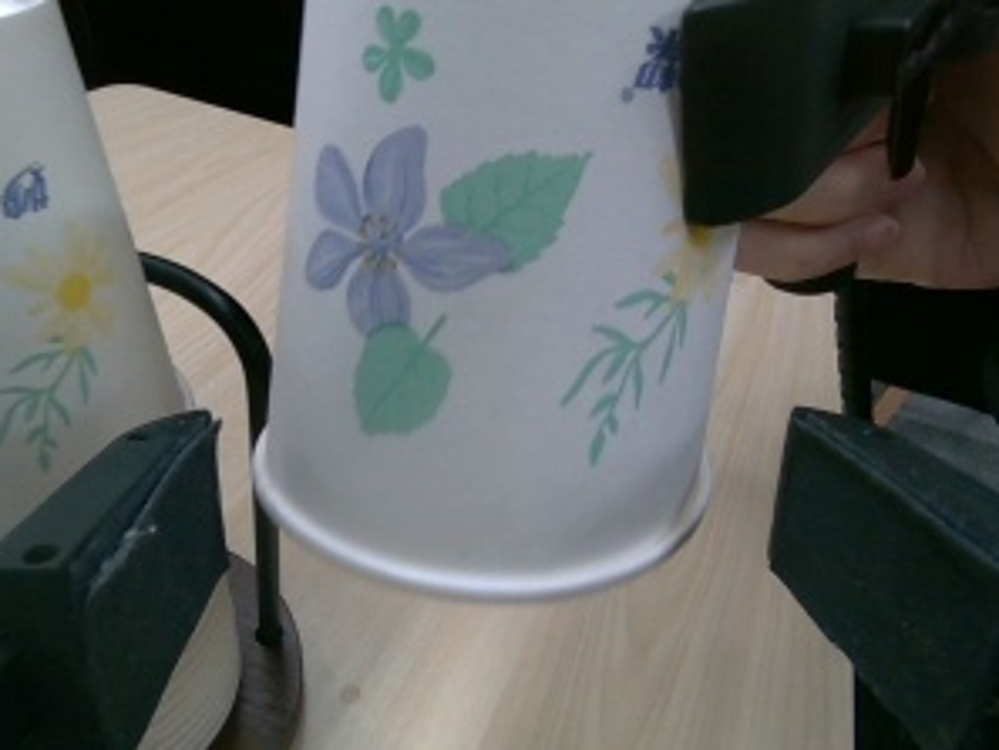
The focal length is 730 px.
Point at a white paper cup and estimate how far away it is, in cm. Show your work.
Location: (479, 459)
Opposite edges: (283, 268), (721, 314)
Size in pixels = √((721 − 283)² + (314 − 268)²) = 440 px
Physical size ≈ 5.4 cm
Depth = focal length × physical size ÷ size in pixels = 730 × 5.4 ÷ 440 = 9.0 cm
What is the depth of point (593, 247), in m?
0.077
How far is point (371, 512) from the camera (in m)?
0.090
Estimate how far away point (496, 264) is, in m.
0.077
